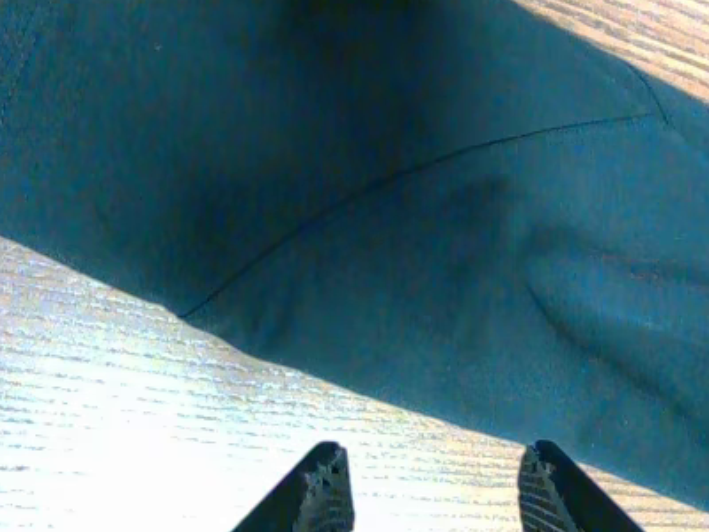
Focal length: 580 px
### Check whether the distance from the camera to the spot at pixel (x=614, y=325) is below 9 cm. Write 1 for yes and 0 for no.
0

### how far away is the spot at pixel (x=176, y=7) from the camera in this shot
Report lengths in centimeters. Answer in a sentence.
The spot at pixel (x=176, y=7) has a depth from the camera of 17.6 cm.

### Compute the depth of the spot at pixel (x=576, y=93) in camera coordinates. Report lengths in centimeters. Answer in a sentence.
The z-distance from the camera to the spot at pixel (x=576, y=93) is 19.8 cm.

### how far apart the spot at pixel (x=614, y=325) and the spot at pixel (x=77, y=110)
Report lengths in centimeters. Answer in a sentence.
Between the spot at pixel (x=614, y=325) and the spot at pixel (x=77, y=110), the distance is 18.3 cm.

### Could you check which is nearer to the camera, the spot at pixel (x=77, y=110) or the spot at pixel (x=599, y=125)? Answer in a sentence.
Of the spot at pixel (x=77, y=110) and the spot at pixel (x=599, y=125), the one in front from the camera's view is the spot at pixel (x=77, y=110).

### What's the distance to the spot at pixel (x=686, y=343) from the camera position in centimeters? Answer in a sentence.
The camera sees the spot at pixel (x=686, y=343) at a depth of 20.3 cm.

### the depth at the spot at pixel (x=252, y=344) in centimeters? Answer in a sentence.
The distance between the camera and the spot at pixel (x=252, y=344) comes out to 17.8 cm.

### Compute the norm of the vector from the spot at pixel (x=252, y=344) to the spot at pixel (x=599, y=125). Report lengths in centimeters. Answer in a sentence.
The spot at pixel (x=252, y=344) and the spot at pixel (x=599, y=125) sit about 14.2 cm from each other.

